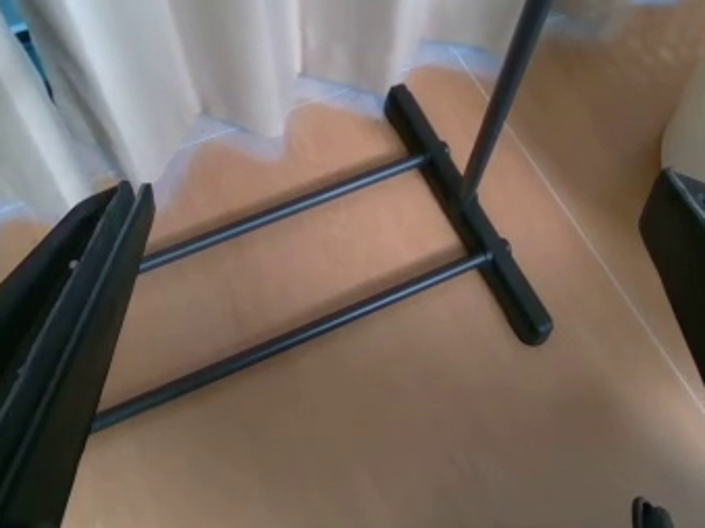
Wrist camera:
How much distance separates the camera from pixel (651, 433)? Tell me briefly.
Pixel (651, 433) sits 31.7 inches from the camera.
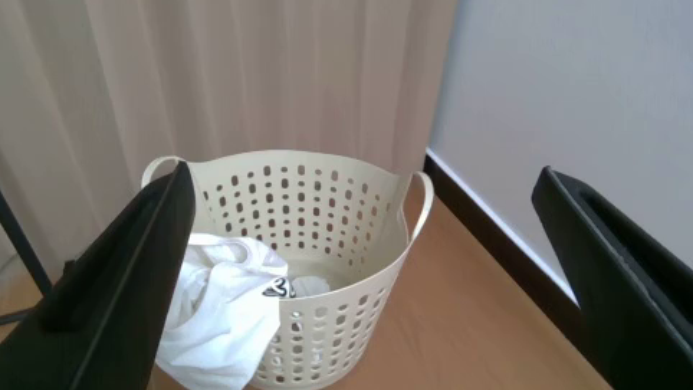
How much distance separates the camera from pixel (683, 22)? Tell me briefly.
Pixel (683, 22) sits 26.6 inches from the camera.
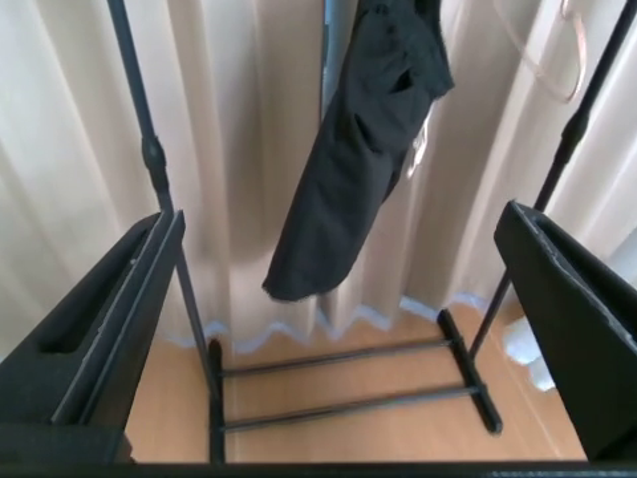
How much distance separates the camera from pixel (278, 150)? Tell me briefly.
Pixel (278, 150) sits 38.7 inches from the camera.
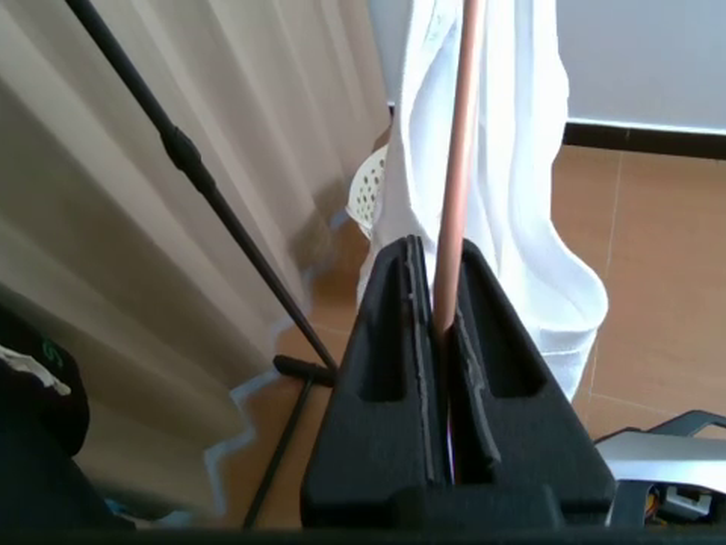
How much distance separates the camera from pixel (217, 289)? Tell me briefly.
Pixel (217, 289) sits 42.8 inches from the camera.
